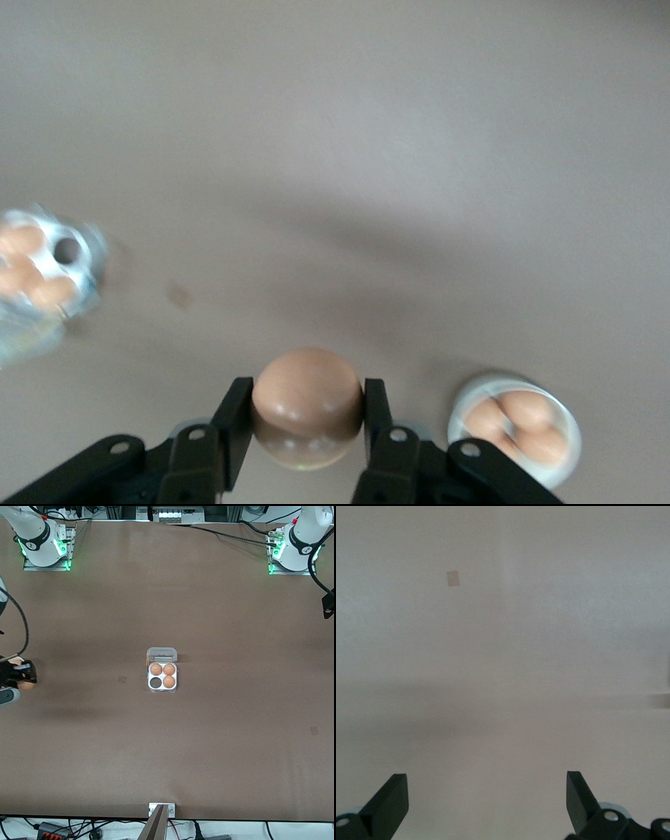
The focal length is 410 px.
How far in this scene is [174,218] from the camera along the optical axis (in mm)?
456

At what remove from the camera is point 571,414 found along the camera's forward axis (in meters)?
0.409

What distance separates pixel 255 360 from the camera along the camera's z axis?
47.3cm

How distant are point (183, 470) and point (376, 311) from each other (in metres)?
0.354

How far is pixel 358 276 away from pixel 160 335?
0.251m

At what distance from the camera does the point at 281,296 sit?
456mm

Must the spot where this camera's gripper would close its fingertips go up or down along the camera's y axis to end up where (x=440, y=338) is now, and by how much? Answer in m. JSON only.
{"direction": "down", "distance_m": 0.033}

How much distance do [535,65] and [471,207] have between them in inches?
5.79

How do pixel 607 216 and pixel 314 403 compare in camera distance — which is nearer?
pixel 314 403

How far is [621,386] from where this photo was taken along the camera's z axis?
426 mm

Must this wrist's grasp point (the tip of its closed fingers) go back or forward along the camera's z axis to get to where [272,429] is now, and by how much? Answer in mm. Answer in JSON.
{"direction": "back", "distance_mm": 32}

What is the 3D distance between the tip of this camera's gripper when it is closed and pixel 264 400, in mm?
33

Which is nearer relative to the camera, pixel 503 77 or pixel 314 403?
pixel 314 403

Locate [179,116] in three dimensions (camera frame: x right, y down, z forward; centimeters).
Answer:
(-17.1, -14.8, 43.6)

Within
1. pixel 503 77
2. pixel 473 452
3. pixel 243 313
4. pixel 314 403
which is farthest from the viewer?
pixel 243 313

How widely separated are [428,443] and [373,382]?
3.4 centimetres

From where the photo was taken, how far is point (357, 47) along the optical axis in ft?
1.322

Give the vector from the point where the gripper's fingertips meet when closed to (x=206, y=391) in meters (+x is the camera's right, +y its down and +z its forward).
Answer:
(-0.149, 0.108, 0.325)

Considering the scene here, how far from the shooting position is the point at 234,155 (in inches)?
17.15

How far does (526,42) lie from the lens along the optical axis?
0.384 metres

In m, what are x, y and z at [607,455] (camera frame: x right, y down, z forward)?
(0.295, 0.221, 0.441)

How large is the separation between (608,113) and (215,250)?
42.4cm

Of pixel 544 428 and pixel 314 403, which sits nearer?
pixel 314 403

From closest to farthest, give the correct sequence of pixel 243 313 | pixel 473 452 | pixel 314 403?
pixel 473 452 → pixel 314 403 → pixel 243 313

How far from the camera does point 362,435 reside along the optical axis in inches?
18.58

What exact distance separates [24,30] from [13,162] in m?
0.144

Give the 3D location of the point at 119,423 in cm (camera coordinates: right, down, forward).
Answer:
(-27.9, 21.6, 51.1)
